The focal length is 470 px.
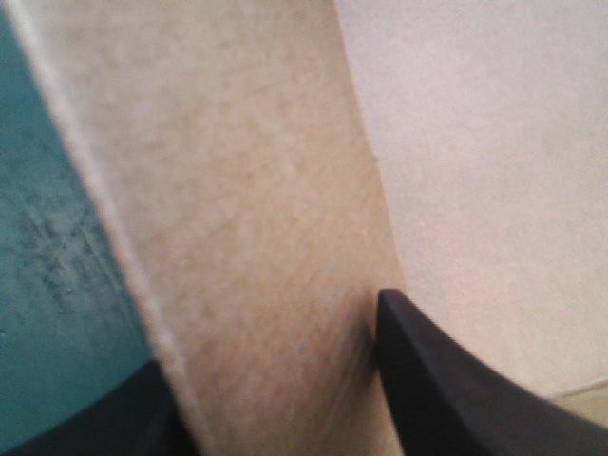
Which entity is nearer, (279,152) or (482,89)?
(279,152)

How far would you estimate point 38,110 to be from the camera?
0.159 metres

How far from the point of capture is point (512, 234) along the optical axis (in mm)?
174

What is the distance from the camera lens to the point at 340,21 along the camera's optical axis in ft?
0.505

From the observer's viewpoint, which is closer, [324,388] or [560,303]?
[324,388]

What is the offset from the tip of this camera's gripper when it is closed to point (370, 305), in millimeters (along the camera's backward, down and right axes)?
(-17, -2, 19)

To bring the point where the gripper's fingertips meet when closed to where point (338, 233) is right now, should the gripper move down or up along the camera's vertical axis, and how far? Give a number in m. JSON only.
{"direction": "up", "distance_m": 0.024}

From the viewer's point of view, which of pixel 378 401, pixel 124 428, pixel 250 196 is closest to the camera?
pixel 124 428

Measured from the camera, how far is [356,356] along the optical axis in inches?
4.63

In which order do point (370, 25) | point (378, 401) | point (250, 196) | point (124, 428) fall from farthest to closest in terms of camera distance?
1. point (370, 25)
2. point (378, 401)
3. point (250, 196)
4. point (124, 428)

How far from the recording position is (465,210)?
0.171 meters

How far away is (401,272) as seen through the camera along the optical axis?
6.88 inches

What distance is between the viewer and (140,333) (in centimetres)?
17.9

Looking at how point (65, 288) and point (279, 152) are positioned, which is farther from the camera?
point (65, 288)

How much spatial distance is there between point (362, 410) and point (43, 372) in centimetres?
13.1

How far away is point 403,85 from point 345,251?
0.222 feet

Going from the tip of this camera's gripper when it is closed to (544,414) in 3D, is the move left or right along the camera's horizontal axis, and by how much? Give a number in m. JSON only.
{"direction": "right", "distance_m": 0.033}

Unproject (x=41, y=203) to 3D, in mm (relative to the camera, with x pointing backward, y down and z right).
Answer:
(-166, 0, -91)

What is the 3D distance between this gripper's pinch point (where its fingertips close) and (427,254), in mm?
72

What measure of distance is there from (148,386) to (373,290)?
0.080m

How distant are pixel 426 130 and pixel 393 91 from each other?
1.8 cm

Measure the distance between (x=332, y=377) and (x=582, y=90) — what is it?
0.434 feet

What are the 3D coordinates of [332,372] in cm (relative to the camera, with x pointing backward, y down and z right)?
(-10.7, 3.8, 0.7)

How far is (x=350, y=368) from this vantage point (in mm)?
116

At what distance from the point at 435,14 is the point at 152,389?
0.459ft

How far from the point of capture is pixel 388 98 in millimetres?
161

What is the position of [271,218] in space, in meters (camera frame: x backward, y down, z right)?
(-0.093, 0.003, -0.006)
